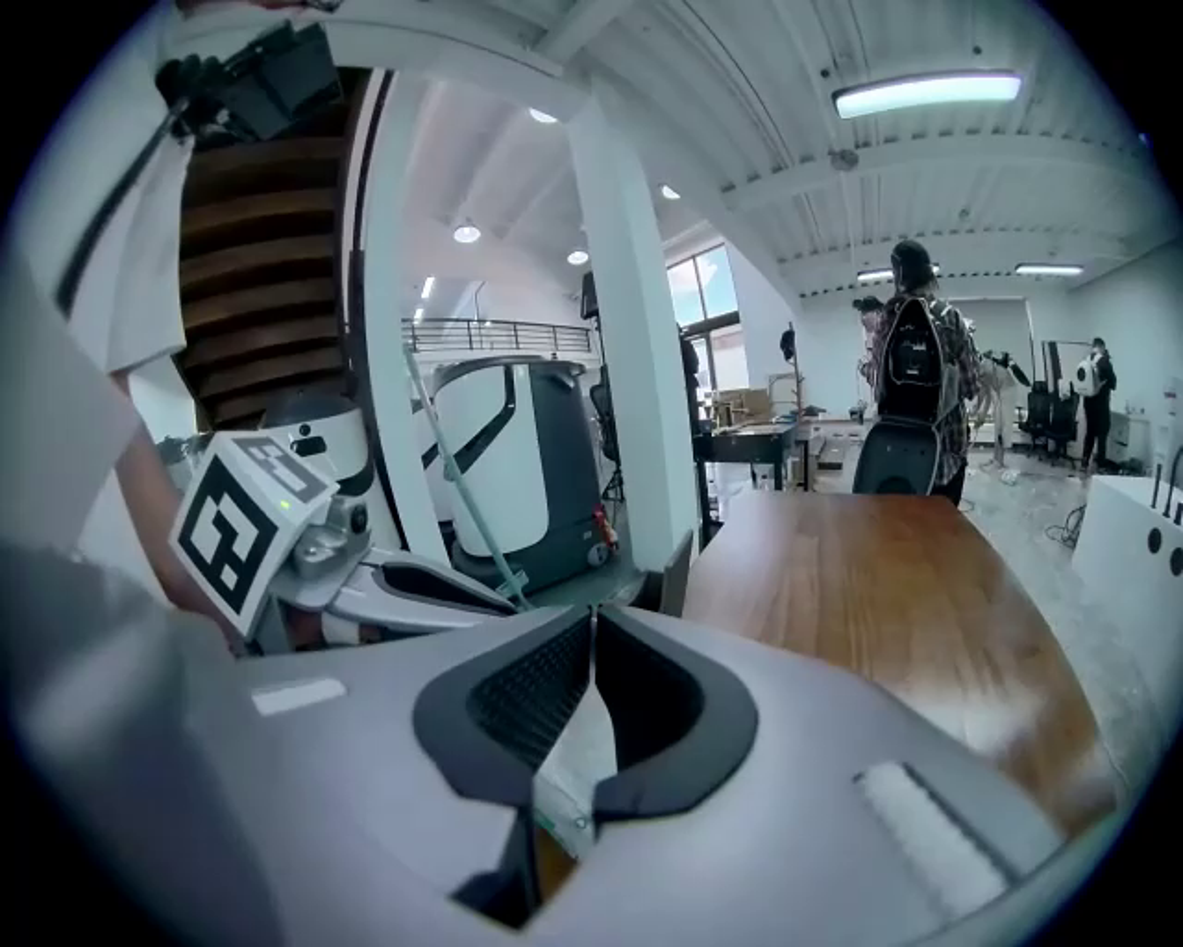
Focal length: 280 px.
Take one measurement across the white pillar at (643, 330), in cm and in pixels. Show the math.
True span: about 28.7 cm
Edges: (603, 337), (675, 326)
Span in the image = sqrt((675 - 603)^2 + (337 - 326)^2) = 73 px
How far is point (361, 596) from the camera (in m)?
0.10
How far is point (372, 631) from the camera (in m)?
0.10
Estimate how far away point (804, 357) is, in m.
4.29
